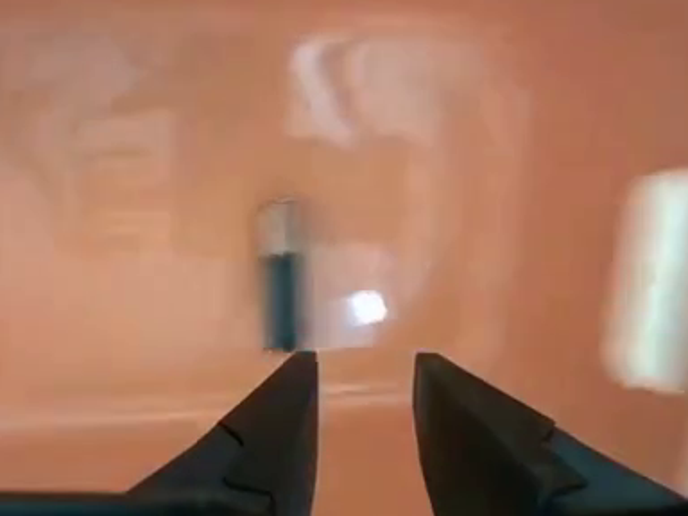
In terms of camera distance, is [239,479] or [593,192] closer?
[239,479]

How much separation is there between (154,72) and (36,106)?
32 mm

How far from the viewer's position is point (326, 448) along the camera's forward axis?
0.601ft

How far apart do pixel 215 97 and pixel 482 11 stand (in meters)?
0.077

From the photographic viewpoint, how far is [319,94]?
6.26 inches

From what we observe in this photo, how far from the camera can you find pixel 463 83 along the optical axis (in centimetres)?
16.5

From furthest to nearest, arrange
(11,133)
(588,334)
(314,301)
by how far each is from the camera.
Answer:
(588,334), (314,301), (11,133)

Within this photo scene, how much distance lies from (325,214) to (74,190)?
7.0cm

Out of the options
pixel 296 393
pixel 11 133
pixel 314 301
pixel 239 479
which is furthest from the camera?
pixel 314 301

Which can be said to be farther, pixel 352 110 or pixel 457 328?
pixel 457 328

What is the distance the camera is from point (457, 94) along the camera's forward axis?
6.53 inches

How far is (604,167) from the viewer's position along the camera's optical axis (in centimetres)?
18.0

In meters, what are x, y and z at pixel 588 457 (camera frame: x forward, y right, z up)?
(0.066, 0.028, -0.023)

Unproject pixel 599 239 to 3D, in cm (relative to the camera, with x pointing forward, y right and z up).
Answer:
(18.6, 8.0, 0.6)

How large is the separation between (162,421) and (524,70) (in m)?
0.150

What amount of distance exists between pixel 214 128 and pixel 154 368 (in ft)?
0.242

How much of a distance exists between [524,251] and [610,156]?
0.038 m

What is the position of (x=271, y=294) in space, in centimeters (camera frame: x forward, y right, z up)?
(17.2, -2.2, -1.1)

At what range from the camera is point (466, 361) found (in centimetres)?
18.9

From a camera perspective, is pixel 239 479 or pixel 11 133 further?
pixel 11 133

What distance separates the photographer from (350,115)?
0.162 meters

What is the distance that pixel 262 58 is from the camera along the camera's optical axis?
0.154 metres

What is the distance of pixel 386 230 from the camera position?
172 millimetres
